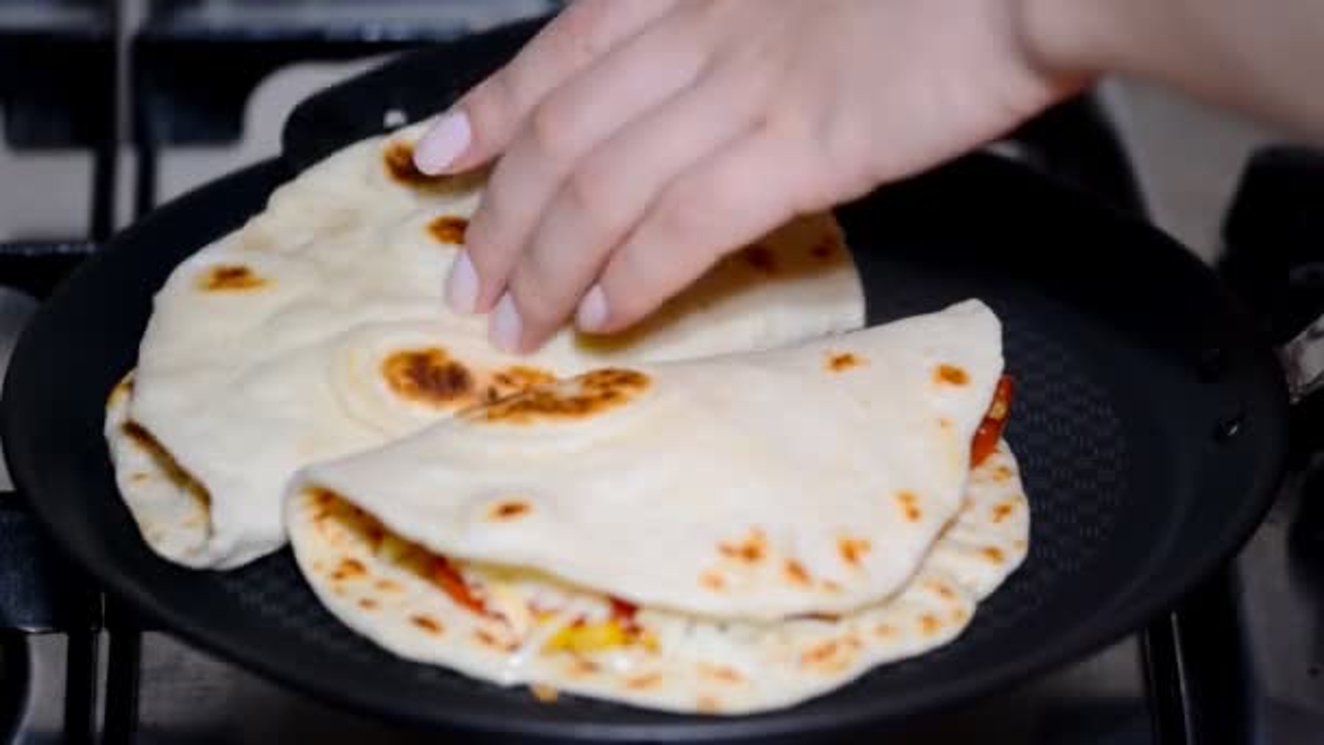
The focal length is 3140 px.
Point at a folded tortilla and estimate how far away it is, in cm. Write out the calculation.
Location: (382, 343)
Edge pixels: (107, 414), (839, 238)
Size in the image = sqrt((839 - 107)^2 + (414 - 238)^2) = 753 px
Real size ≈ 16.2 cm
Distance = focal length * real size / size in the image = 3140 * 16.2 / 753 = 67.6 cm
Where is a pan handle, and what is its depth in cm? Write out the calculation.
Location: (1305, 360)
Edge pixels: (1296, 401), (1316, 319)
Size in the image = sqrt((1316 - 1296)^2 + (401 - 319)^2) = 84 px
Real size ≈ 1.9 cm
Distance = focal length * real size / size in the image = 3140 * 1.9 / 84 = 71.0 cm
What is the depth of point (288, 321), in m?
0.680
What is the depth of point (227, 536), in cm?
62.6
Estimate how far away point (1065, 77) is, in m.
0.606
